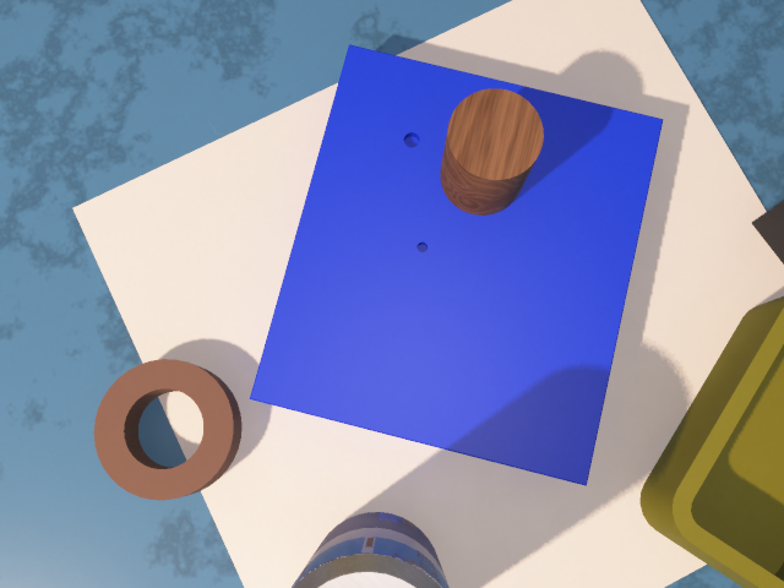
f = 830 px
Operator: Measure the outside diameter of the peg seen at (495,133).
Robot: About 3.4 cm
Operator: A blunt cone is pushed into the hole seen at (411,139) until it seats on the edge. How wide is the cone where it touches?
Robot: About 0.7 cm
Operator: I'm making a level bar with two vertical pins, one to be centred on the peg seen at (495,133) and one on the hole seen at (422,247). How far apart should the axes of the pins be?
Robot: About 3.9 cm
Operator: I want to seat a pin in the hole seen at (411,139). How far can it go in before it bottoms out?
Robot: About 0.5 cm
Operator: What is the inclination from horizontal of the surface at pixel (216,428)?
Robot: About 0 degrees
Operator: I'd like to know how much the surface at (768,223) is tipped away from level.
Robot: About 90 degrees
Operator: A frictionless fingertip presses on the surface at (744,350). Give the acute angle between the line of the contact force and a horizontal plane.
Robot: About 0 degrees
